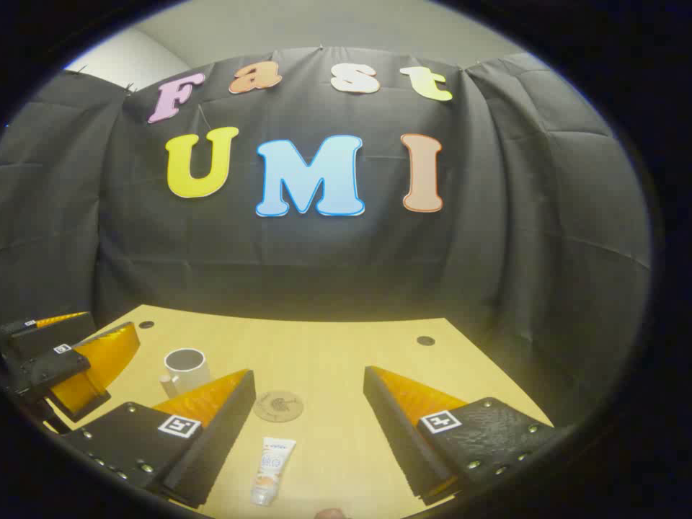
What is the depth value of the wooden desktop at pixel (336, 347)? 53.1 centimeters.
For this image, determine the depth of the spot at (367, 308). 77.4 centimeters.
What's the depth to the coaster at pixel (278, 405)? 30.8 centimeters.
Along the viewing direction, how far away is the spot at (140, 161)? 59.8 centimeters.
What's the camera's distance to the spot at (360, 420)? 29.0 centimeters.
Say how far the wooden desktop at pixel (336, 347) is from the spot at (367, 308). 26.6 centimeters.
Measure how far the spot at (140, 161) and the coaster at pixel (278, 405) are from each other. 110.8 centimeters.
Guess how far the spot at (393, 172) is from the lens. 70.0 centimeters.
